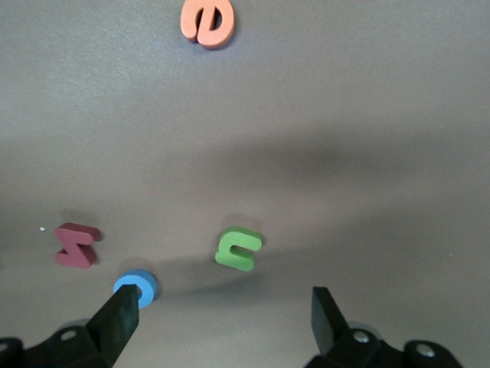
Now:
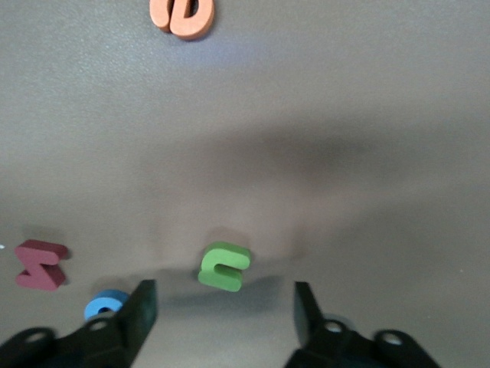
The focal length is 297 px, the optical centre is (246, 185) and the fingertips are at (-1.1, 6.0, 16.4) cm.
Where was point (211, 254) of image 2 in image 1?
[227, 237]
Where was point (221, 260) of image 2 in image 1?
[236, 242]
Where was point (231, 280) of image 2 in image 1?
[245, 260]
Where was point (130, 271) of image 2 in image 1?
[154, 252]
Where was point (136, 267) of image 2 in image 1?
[160, 248]
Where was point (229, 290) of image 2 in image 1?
[242, 269]
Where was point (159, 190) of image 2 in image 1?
[182, 179]
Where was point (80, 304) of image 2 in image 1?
[110, 281]
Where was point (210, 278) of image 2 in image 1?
[226, 259]
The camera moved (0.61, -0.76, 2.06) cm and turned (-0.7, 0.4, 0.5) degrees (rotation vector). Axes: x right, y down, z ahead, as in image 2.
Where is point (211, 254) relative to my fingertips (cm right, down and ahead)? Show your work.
Match in image 1: (227, 237)
Lens distortion: small
Corrected for the turn = (227, 237) rotated by (0.7, -0.4, -0.5) degrees = (225, 233)
Shift in y = 233 - 254 = -21 px
Pixels from centre = 233 - 185 = 48 px
Depth = (focal length × move down - pixels from centre × move ahead) / shift = (297 × (-0.76) - 48 × 2.06) / (-21) = (-225.72 - 98.88) / (-21) = -324.6 / (-21) = 15.5 cm
Right of the camera = (x - centre x) × depth / focal length = (211 - 246) × 15.5 / 297 = -1.8 cm
Down from the camera = (y - centre y) × depth / focal length = (254 - 185) × 15.5 / 297 = 3.6 cm
From the fingertips = (right, down, depth) - fingertips = (-1.8, 3.6, 15.5) - (-1.1, 6.0, 16.4) = (-0.7, -2.4, -0.9) cm
If I closed now, would that point be between the fingertips? no
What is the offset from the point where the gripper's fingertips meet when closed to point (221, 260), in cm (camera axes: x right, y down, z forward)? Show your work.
Match in image 1: (236, 242)
Lens distortion: small
Corrected for the turn = (236, 242) rotated by (0.7, -0.4, -0.5) degrees = (234, 238)
Shift in y = 238 - 260 = -22 px
Pixels from centre = 238 - 185 = 53 px
Depth = (focal length × move down - pixels from centre × move ahead) / shift = (297 × (-0.76) - 53 × 2.06) / (-22) = (-225.72 - 109.18) / (-22) = -334.9 / (-22) = 15.2 cm
Right of the camera = (x - centre x) × depth / focal length = (221 - 246) × 15.2 / 297 = -1.3 cm
Down from the camera = (y - centre y) × depth / focal length = (260 - 185) × 15.2 / 297 = 3.8 cm
From the fingertips = (right, down, depth) - fingertips = (-1.3, 3.8, 15.2) - (-1.1, 6.0, 16.4) = (-0.2, -2.2, -1.2) cm
If I closed now, would that point be between the fingertips? no
